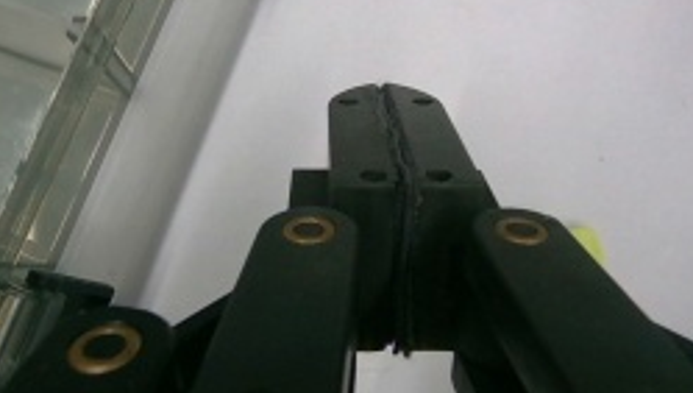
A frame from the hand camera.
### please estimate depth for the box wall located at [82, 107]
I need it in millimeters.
Roughly 118mm from the viewpoint.

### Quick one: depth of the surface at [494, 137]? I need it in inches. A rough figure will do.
6in from the camera.

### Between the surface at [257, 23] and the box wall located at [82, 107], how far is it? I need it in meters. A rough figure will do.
The distance is about 0.06m.

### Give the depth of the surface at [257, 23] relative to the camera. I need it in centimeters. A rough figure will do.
16cm or so.

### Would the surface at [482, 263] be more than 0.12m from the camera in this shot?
nope

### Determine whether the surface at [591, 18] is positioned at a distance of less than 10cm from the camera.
nope

